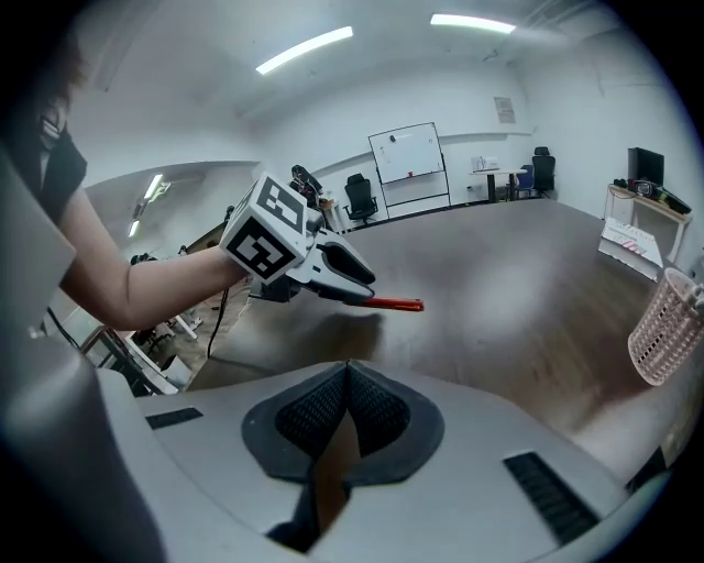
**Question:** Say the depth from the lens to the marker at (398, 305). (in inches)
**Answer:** 9.8 inches

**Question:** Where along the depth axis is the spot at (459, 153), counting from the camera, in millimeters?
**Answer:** 2401 millimeters

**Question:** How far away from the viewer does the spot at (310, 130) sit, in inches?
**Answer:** 101.1 inches

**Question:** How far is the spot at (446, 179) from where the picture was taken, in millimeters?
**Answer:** 2638 millimeters

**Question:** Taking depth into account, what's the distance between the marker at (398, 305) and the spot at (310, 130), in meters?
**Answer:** 3.849 meters

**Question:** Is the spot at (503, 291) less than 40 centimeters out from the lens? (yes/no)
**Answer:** yes

